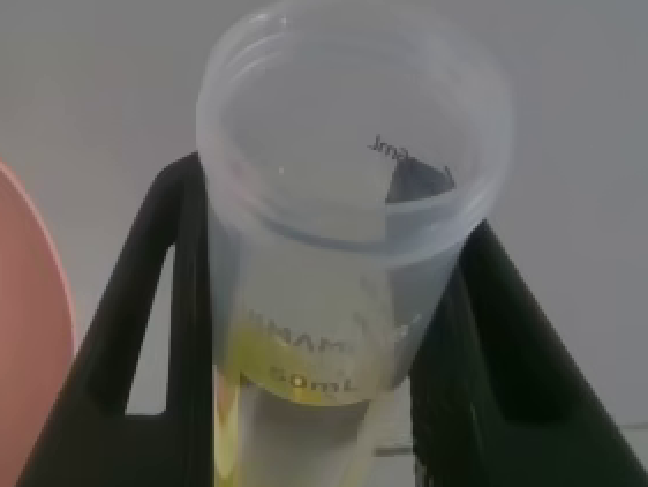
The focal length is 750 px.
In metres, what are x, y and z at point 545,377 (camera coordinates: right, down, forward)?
(0.024, 0.015, 0.087)

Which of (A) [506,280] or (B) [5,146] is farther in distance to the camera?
(B) [5,146]

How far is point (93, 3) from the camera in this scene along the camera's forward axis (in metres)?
0.296

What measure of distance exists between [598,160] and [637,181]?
0.74 inches

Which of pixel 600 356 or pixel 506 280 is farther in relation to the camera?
pixel 600 356

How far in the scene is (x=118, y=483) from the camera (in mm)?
69

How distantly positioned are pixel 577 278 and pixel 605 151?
6.1cm

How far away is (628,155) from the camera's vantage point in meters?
0.318

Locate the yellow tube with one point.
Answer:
(330, 335)

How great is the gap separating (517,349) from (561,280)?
272 millimetres

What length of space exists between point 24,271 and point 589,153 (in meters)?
0.233

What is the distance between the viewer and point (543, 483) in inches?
2.91

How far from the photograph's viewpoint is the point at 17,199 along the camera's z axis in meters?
0.273

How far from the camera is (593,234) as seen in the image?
33.7cm

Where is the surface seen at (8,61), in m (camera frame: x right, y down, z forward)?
(-0.137, -0.079, 0.310)

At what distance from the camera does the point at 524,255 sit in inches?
13.53

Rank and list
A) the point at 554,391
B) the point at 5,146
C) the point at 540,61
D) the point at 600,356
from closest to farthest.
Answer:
the point at 554,391
the point at 540,61
the point at 5,146
the point at 600,356

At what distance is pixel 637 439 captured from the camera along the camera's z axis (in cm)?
39.1
